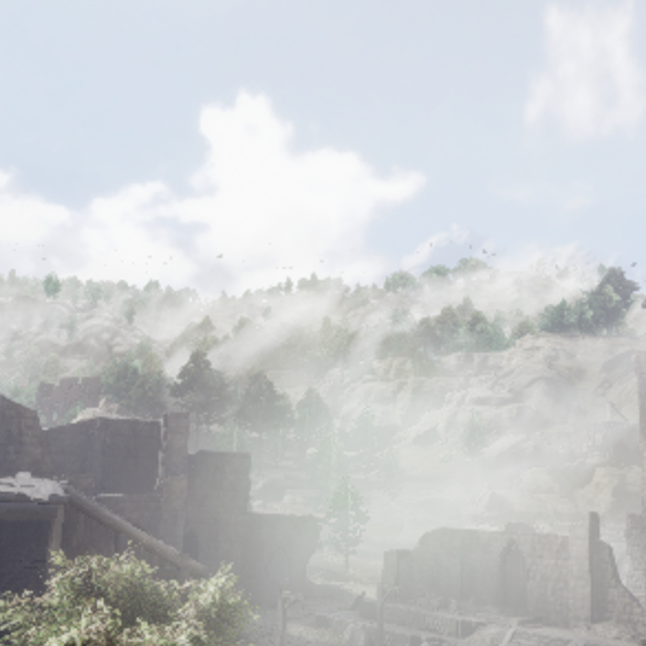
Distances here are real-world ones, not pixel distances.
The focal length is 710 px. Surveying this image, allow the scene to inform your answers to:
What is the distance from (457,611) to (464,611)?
62cm

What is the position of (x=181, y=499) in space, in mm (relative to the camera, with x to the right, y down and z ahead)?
(-7701, 9832, 38383)

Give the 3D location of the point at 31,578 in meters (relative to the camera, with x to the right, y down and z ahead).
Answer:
(-10.59, 9.43, 25.48)

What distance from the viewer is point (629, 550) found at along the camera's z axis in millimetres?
52599

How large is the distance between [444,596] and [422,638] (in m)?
5.71

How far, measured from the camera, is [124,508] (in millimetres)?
38059

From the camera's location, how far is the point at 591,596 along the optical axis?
37935mm

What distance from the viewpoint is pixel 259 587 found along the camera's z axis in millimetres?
52383

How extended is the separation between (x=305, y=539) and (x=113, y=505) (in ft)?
65.6

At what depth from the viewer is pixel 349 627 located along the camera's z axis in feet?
138

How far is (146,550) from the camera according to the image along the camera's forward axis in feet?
89.7

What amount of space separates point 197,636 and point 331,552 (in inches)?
2474

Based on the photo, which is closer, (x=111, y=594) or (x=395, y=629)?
(x=111, y=594)

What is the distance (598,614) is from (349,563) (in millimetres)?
32176

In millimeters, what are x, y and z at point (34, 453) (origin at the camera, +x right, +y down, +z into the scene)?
(-15462, 7146, 37770)

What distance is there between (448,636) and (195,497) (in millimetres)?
21219

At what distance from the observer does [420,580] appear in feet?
153

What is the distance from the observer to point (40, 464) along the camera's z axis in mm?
37711

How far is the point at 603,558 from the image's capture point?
125ft

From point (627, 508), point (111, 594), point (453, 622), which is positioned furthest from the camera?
point (627, 508)

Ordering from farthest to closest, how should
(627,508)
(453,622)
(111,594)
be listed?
(627,508)
(453,622)
(111,594)

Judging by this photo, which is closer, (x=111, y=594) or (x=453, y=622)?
(x=111, y=594)
